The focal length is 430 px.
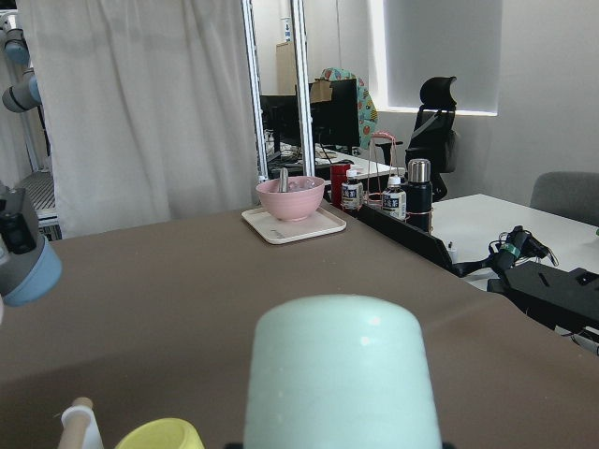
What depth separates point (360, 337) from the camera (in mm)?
129

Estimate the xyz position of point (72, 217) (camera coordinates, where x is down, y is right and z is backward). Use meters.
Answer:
(-0.023, -0.923, -1.751)

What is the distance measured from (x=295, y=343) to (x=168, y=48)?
1.862 meters

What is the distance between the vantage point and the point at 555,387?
518 mm

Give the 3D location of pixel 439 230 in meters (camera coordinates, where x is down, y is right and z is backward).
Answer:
(0.023, 0.424, -1.324)

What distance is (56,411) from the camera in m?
0.554

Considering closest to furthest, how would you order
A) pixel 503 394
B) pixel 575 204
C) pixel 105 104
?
pixel 503 394 → pixel 575 204 → pixel 105 104

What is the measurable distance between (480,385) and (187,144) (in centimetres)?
157.9

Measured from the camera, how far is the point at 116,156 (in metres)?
1.757

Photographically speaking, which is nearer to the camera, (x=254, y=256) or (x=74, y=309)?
(x=74, y=309)

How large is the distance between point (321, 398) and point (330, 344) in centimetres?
1.5

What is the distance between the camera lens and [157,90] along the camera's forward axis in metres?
1.769

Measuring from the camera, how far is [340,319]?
13.1 centimetres

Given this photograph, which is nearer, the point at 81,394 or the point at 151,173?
the point at 81,394

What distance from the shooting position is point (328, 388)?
0.393ft

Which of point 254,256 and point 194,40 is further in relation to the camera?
point 194,40

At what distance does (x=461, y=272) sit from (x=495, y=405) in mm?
555

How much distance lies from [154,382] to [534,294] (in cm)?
59.2

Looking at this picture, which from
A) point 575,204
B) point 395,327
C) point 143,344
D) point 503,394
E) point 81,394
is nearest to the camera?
point 395,327

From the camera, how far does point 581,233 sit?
120.2 cm

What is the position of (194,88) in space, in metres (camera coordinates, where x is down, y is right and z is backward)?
(-0.564, -0.445, -1.811)

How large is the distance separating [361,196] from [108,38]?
1193 mm

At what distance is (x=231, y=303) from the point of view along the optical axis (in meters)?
0.792
